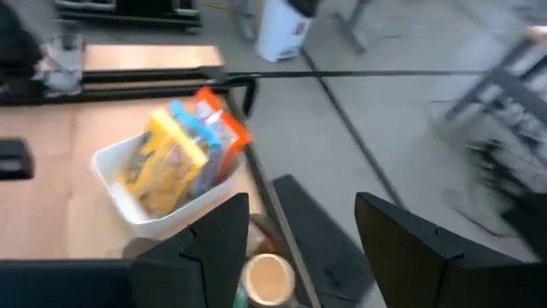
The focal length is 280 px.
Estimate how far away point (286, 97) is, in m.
2.028
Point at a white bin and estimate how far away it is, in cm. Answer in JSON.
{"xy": [285, 25], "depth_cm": 214.6}
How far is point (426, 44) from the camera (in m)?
3.304
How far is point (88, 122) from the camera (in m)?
0.523
